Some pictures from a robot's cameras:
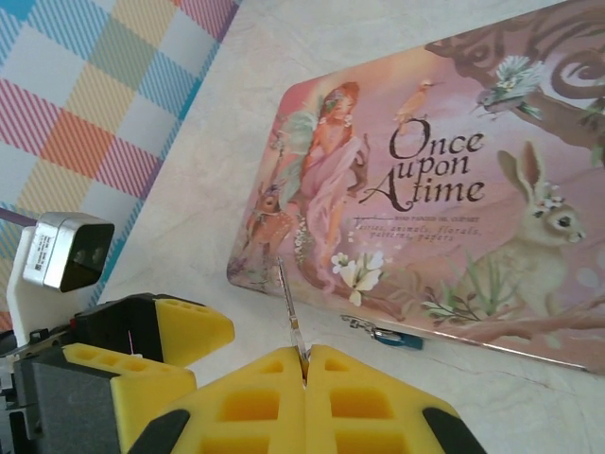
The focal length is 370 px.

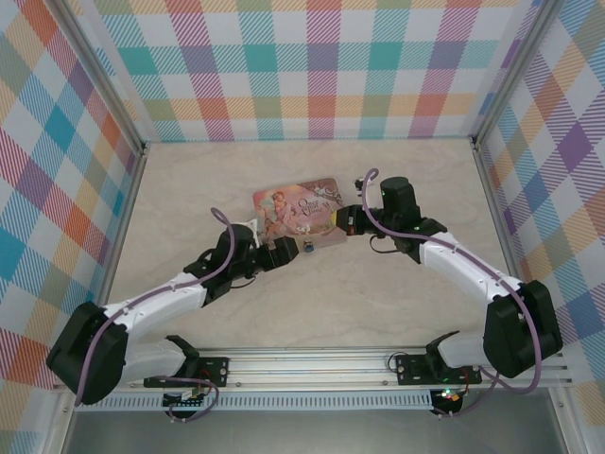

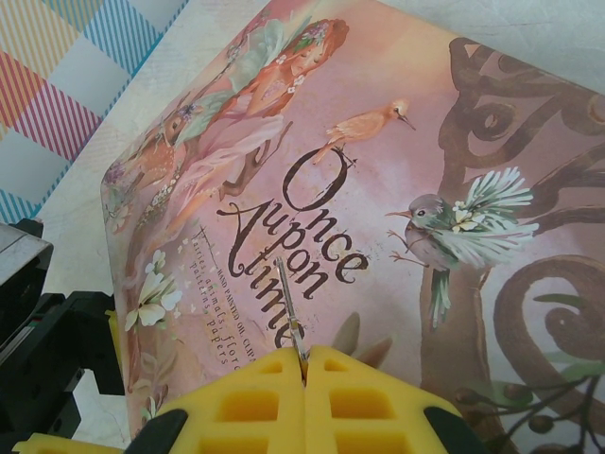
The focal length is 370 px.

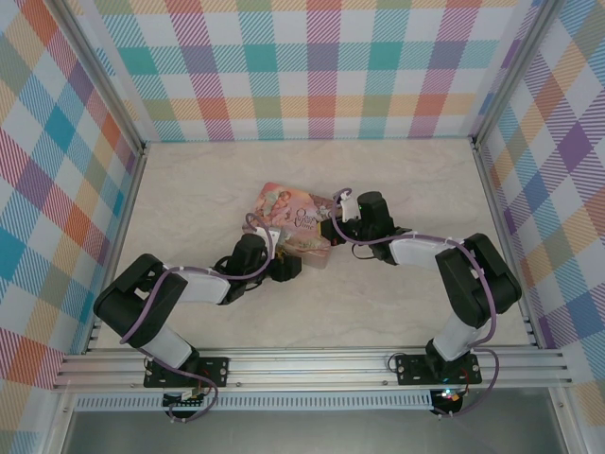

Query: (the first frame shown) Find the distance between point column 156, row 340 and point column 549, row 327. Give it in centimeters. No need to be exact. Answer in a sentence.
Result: That's roughly 25cm.
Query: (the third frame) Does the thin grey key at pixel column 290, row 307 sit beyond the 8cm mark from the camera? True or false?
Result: true
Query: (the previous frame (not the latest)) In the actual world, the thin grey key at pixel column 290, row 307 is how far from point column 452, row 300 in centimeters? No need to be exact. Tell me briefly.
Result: Best guess: 5cm.
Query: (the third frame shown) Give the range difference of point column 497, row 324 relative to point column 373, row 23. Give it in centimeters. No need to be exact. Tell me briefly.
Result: Something like -7cm.
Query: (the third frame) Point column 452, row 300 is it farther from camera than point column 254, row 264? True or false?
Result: false
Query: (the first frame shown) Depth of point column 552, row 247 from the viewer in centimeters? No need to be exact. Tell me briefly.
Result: Around 15cm.
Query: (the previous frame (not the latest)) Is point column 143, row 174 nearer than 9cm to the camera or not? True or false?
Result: false
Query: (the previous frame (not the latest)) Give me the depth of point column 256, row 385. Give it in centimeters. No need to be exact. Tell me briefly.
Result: About 7cm.
